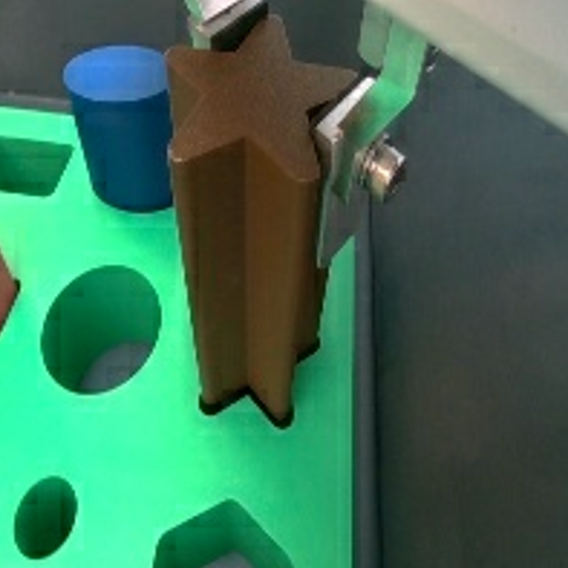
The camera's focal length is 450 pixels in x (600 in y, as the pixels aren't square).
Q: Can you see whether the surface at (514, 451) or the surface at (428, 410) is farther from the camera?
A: surface at (428, 410)
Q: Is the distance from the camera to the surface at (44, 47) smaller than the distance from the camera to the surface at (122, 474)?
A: No
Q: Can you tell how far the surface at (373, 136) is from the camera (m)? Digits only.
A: 0.114
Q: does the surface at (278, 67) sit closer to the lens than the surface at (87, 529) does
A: Yes
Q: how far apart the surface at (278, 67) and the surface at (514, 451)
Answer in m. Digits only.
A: 0.141
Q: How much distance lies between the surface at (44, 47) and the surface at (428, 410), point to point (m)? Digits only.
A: 0.338
